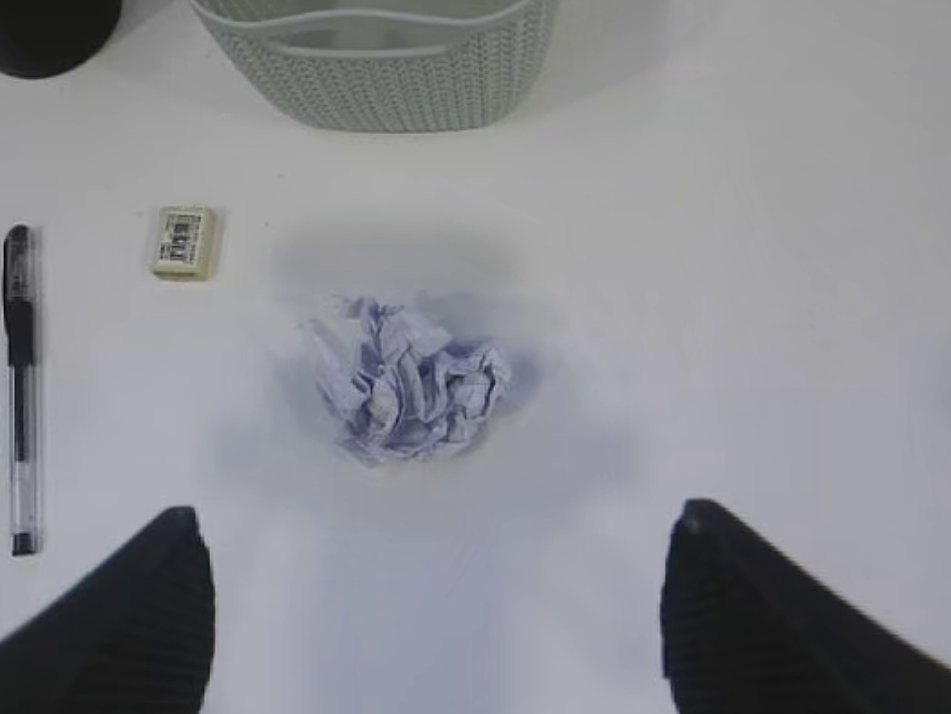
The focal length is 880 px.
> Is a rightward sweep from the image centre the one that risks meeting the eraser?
no
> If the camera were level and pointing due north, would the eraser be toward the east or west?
west
